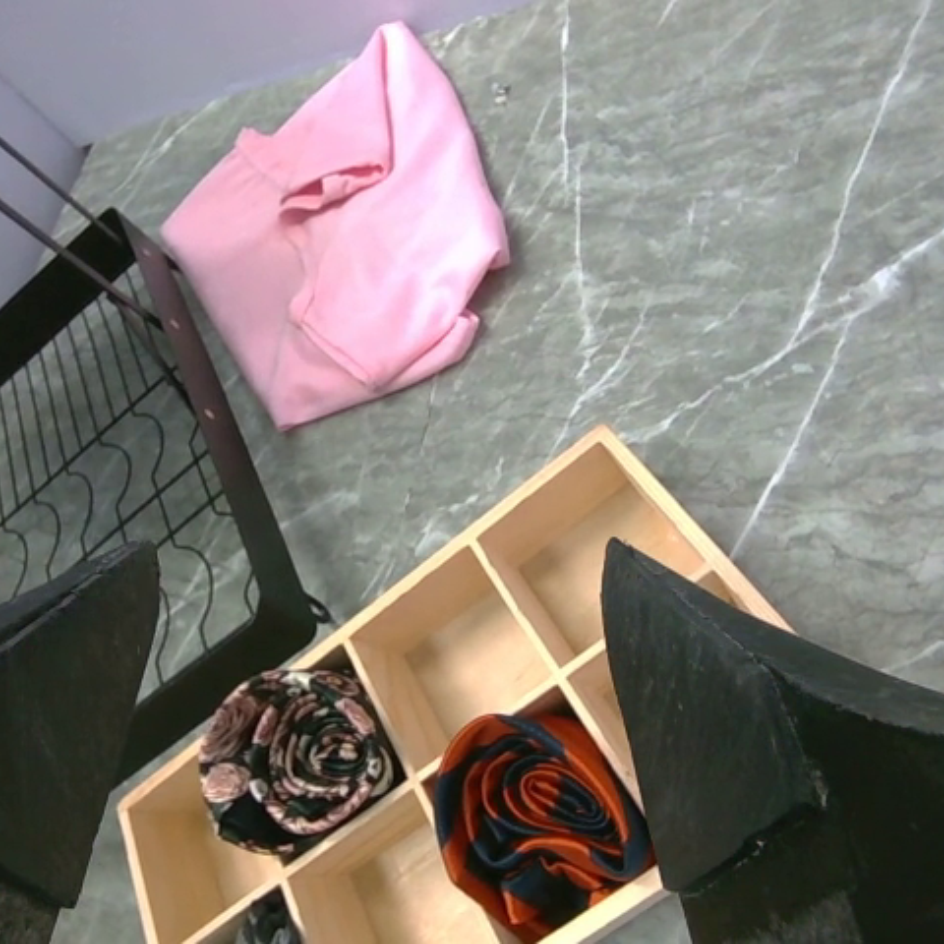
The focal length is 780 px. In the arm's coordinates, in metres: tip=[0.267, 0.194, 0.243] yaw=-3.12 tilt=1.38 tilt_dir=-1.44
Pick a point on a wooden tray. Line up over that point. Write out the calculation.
Wooden tray: at (490, 628)
Going straight down, the gripper lands at: (669, 729)
Gap right in the picture ~ -0.078 m
Gap up in the picture ~ 0.054 m
Picture right, in the arm's axes = (cos(yaw), sin(yaw)) = (cos(-3.12), sin(-3.12)) = (-1.000, -0.022)
Picture up, in the arm's axes = (-sin(yaw), cos(yaw)) = (0.022, -1.000)
Move = gap right * picture right + gap up * picture up = -0.078 * (-1.000, -0.022) + 0.054 * (0.022, -1.000) = (0.079, -0.052) m
Goal = tip + move = (0.267, 0.194) + (0.079, -0.052) = (0.346, 0.142) m
Distance to move = sqrt(0.079**2 + (-0.052)**2) = 0.095 m
Lined up before the move (within 0.02 m)? 0.095 >= 0.02, so no
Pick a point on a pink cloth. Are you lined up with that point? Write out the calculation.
Pink cloth: at (337, 244)
Going straight down, the gripper lands at: (669, 729)
Gap right in the picture ~ -0.164 m
Gap up in the picture ~ 0.323 m
Picture right, in the arm's axes = (cos(yaw), sin(yaw)) = (cos(-3.12), sin(-3.12)) = (-1.000, -0.022)
Picture up, in the arm's axes = (-sin(yaw), cos(yaw)) = (0.022, -1.000)
Move = gap right * picture right + gap up * picture up = -0.164 * (-1.000, -0.022) + 0.323 * (0.022, -1.000) = (0.171, -0.319) m
Goal = tip + move = (0.267, 0.194) + (0.171, -0.319) = (0.438, -0.125) m
Distance to move = sqrt(0.171**2 + (-0.319)**2) = 0.362 m
Lined up (within 0.02 m)? 0.362 >= 0.02, so no
